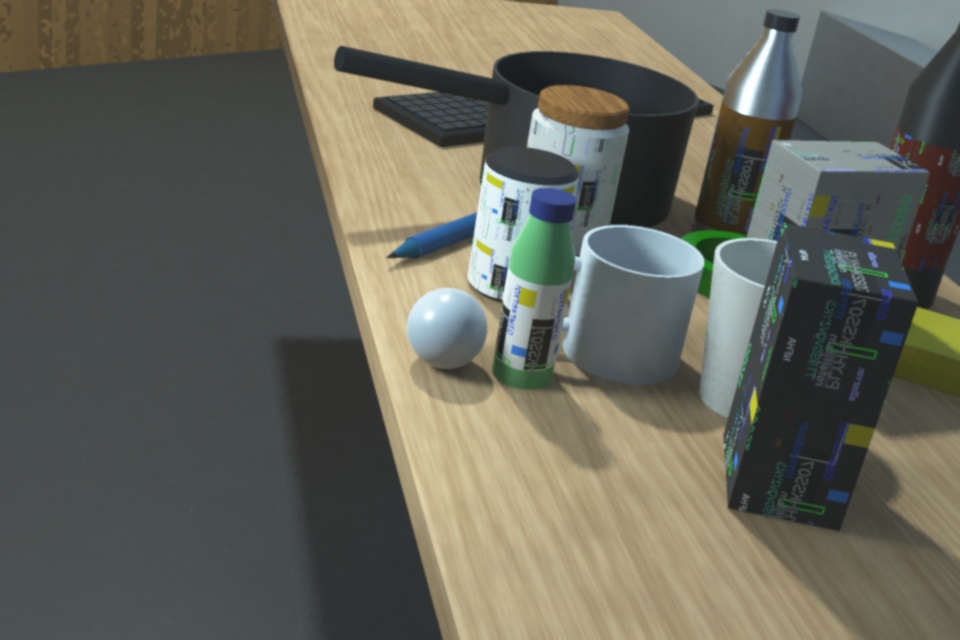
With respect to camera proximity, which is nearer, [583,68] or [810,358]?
[810,358]

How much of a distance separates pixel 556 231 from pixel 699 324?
0.753 feet

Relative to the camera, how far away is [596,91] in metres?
1.04

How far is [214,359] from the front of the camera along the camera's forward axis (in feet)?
6.70

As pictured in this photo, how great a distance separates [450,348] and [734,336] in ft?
0.63

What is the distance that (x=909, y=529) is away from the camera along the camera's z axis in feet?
2.47

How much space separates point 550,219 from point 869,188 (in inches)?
10.51

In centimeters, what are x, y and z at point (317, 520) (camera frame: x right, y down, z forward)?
(-22.9, 28.3, 169.3)

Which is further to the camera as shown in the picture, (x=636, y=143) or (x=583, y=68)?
(x=583, y=68)

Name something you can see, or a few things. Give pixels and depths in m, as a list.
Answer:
- bottle [536, 293]: 0.807 m

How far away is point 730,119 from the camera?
1087 mm

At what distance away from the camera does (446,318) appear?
817mm

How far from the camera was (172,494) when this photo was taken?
5.571 ft

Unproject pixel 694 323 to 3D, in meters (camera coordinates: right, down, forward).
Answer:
(0.174, 0.003, 0.975)

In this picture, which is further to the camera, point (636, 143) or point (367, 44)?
point (367, 44)

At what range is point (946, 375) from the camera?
923mm

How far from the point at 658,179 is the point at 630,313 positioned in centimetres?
31.3

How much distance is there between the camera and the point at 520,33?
1770 millimetres
